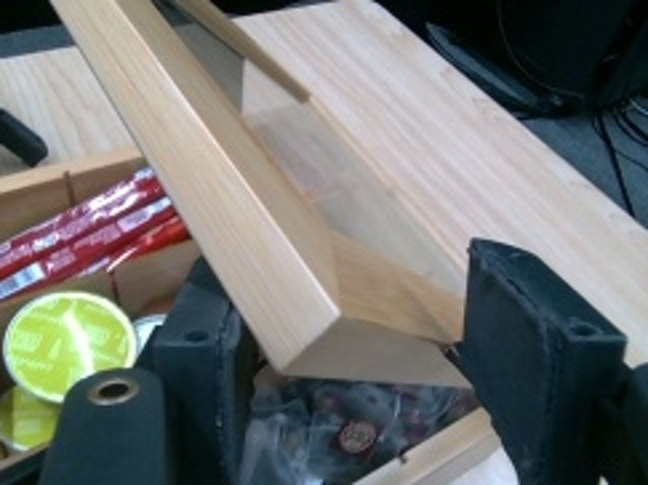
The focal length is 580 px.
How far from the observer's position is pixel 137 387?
0.220 feet

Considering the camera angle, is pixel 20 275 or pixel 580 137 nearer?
pixel 20 275

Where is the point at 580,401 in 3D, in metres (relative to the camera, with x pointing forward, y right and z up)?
(0.073, 0.032, -0.020)

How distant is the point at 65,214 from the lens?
30.4 cm

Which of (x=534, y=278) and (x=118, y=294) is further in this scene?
(x=118, y=294)

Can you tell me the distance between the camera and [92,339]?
9.79 inches

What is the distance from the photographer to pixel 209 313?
7.9 cm

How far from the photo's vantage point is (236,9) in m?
1.493

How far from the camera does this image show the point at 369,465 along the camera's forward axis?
24.8 centimetres

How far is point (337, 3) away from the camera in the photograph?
24.55 inches

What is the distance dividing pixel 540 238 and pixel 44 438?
35.4cm

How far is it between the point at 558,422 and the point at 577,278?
37.6 centimetres

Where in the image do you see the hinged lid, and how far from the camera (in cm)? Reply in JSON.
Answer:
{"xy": [188, 142], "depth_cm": 8.9}

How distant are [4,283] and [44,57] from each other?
283mm

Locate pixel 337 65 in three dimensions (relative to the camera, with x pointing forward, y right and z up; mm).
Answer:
(545, 12, 166)

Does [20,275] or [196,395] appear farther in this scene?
[20,275]

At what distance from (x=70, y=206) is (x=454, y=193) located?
0.279 metres

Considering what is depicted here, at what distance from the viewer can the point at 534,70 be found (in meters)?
1.662
